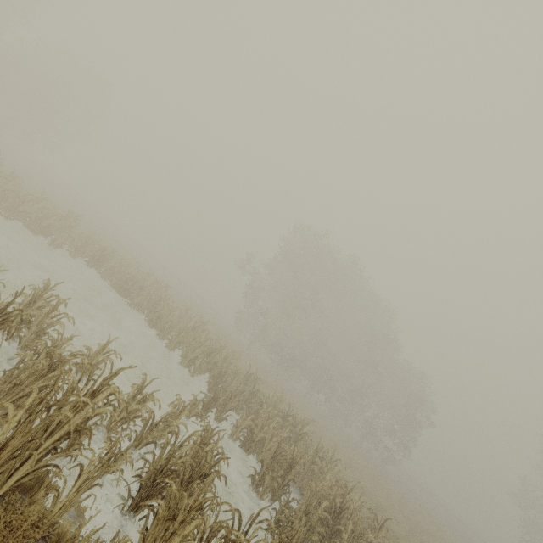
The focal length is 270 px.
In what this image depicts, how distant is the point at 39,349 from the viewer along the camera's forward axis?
513cm

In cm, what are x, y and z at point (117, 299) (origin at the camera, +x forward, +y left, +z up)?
(1675, 950, -170)

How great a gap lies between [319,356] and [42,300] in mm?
29353

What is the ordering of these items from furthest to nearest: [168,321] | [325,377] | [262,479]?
[325,377], [168,321], [262,479]

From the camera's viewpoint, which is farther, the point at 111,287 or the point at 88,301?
the point at 111,287

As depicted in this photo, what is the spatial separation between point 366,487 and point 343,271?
20.8 metres

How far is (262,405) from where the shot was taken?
12.9 m

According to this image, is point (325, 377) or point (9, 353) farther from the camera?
point (325, 377)

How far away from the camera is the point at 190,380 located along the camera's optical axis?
13430 millimetres

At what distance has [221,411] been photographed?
35.2 feet

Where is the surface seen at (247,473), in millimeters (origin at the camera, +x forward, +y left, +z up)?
(9531, 849, -7074)

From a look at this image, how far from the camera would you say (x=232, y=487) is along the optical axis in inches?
328

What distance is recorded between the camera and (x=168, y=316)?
1553 cm

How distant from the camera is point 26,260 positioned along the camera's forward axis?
1239cm

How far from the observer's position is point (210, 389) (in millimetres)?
12742

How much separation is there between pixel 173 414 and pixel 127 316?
10267 mm

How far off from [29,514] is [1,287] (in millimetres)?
9060

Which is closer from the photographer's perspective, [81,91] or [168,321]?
[168,321]

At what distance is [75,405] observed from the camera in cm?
378

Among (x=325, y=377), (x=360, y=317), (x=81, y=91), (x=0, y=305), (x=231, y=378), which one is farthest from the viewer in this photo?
(x=81, y=91)
